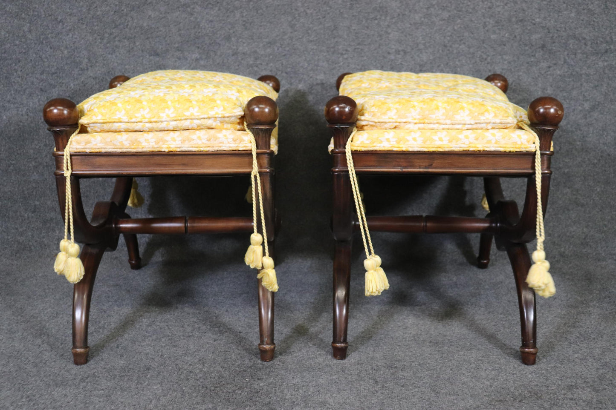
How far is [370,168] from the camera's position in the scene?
3.25ft

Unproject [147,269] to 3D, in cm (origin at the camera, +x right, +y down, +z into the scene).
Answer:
(-47, 19, 157)

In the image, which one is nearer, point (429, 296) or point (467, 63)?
point (429, 296)

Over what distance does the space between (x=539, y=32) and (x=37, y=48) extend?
1517 millimetres

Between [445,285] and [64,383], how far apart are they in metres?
0.94

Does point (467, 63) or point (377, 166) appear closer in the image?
point (377, 166)

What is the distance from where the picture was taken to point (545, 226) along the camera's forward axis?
169 cm

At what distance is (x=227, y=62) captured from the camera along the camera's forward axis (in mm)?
1646

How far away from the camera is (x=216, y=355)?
106cm

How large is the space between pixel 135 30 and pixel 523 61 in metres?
1.18

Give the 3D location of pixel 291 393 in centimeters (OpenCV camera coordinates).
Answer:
(-3, 33, 93)

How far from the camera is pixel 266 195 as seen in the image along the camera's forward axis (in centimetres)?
102

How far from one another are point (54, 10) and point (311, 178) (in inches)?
36.4

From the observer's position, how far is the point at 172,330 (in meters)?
1.17

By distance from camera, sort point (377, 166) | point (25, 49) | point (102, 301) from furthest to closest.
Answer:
1. point (25, 49)
2. point (102, 301)
3. point (377, 166)

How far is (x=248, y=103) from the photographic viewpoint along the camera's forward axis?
0.96m

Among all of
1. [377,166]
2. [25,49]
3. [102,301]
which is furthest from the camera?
[25,49]

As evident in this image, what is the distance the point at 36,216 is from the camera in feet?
5.62

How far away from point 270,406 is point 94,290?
0.71 m

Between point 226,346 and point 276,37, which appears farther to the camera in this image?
point 276,37

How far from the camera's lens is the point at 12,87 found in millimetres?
1647

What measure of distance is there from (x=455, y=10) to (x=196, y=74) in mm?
847

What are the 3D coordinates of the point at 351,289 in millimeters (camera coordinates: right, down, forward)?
(113, 221, 1407)
